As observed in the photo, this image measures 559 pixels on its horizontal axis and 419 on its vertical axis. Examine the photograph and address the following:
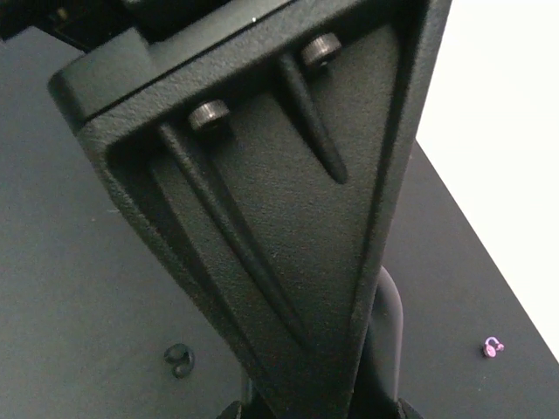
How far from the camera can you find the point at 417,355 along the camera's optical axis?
451mm

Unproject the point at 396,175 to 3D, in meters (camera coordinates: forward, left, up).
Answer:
(0.070, -0.022, 0.006)

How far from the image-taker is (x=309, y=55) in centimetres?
6.3

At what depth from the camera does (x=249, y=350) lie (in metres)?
0.076

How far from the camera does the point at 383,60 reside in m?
0.067

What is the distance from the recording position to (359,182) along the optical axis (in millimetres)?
73

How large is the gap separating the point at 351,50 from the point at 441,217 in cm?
62.1

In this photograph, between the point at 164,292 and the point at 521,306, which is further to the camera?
the point at 521,306

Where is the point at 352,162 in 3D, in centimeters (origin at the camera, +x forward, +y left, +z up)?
(7.2, -1.4, 0.9)

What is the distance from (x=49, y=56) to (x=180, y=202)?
1.425ft

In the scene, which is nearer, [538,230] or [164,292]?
[164,292]

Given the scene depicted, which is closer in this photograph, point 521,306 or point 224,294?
point 224,294

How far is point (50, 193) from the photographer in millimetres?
343

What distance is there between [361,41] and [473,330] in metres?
0.568

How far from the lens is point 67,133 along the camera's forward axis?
0.378 m

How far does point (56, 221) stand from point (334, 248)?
0.325m

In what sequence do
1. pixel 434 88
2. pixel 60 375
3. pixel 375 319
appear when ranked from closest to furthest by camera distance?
1. pixel 375 319
2. pixel 60 375
3. pixel 434 88

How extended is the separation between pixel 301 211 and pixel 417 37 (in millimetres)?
37

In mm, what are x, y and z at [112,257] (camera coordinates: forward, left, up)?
(341, 145, -42)

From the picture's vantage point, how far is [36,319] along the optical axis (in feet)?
0.960

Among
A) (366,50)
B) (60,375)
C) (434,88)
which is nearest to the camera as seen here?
(366,50)

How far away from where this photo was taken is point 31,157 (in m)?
0.350

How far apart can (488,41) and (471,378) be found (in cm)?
53.0
